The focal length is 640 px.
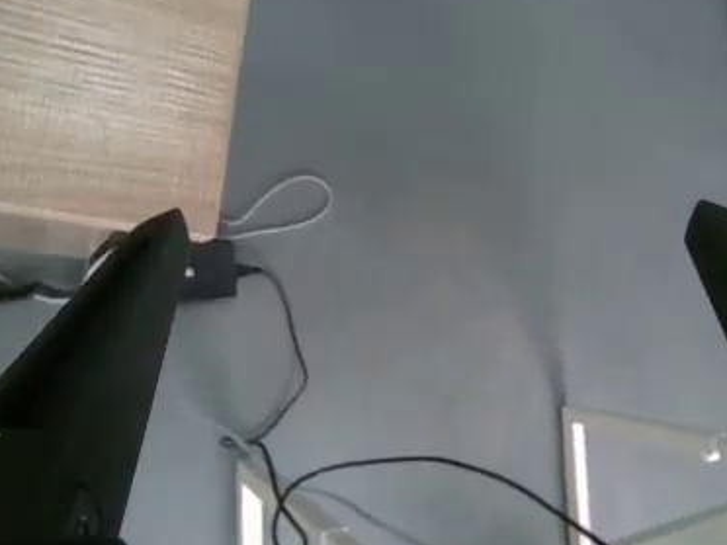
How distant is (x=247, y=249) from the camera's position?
1.089 m

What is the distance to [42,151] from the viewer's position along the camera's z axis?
11.00 inches

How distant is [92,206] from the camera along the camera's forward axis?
0.290 metres

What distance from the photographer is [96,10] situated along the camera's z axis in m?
0.289

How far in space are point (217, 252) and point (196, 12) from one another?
771 mm

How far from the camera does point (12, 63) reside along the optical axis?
0.899 feet

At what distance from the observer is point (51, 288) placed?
2.980 feet

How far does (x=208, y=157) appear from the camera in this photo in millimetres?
315

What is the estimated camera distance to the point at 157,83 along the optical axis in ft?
0.991

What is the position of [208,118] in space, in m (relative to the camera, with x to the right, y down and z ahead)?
(-0.076, -0.077, 0.314)

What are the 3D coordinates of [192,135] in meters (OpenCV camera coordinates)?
(-0.083, -0.067, 0.311)

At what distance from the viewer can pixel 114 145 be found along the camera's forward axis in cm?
29.3

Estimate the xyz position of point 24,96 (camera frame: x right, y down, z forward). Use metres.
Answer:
(-0.146, -0.076, 0.276)
